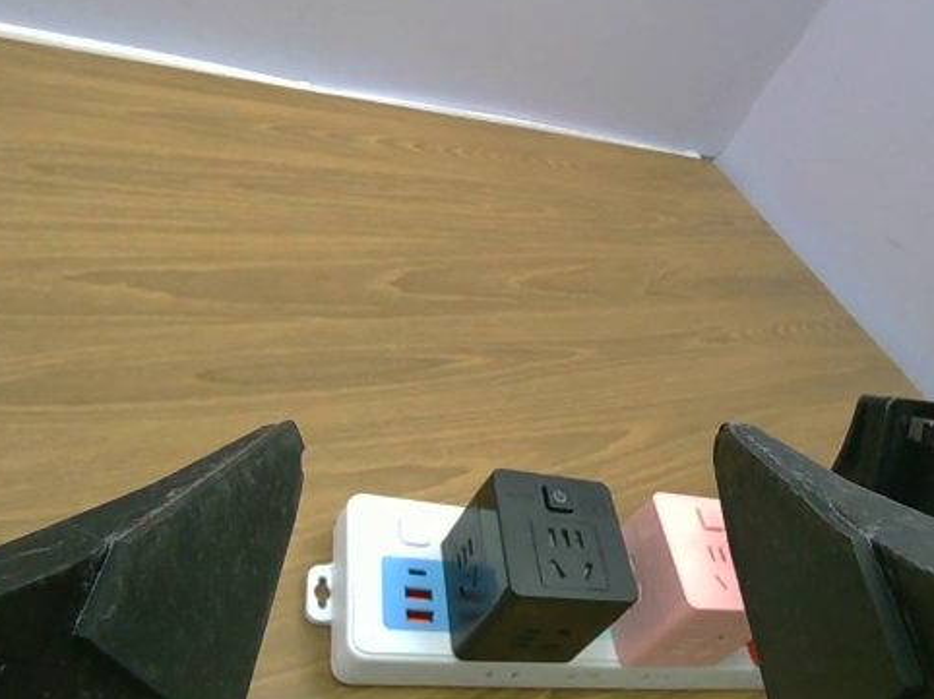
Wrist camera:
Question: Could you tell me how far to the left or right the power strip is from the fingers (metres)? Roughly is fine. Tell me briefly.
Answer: Maybe 0.06 m left.

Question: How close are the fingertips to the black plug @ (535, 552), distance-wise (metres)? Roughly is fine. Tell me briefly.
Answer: 0.16 m in a straight line.

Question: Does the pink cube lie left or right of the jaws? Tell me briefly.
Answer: Easy: right.

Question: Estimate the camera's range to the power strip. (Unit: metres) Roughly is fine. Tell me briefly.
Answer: 0.34 m or so.

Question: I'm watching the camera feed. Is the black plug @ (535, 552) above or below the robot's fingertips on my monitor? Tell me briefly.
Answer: In the image, the black plug @ (535, 552) is below the robot's fingertips.

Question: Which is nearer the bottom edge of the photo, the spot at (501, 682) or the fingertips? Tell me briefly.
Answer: The spot at (501, 682) is closer to the bottom edge than the fingertips.

